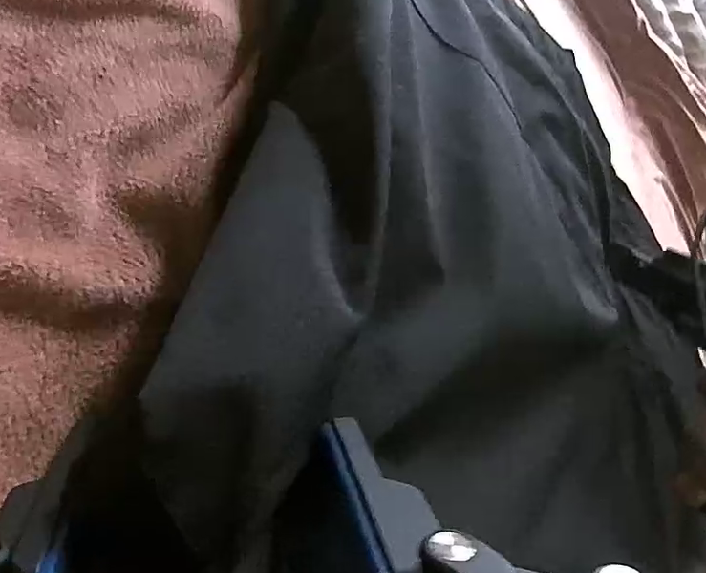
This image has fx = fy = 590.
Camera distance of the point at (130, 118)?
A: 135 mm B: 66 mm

A

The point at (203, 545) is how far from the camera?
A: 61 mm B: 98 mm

B

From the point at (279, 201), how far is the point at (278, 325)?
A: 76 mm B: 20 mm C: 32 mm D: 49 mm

C

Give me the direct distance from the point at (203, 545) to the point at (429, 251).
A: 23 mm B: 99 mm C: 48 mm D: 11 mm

B

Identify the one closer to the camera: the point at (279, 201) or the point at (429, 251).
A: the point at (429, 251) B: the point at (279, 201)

B

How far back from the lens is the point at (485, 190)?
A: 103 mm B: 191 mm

B

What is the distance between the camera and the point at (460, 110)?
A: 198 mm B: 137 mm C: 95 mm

A

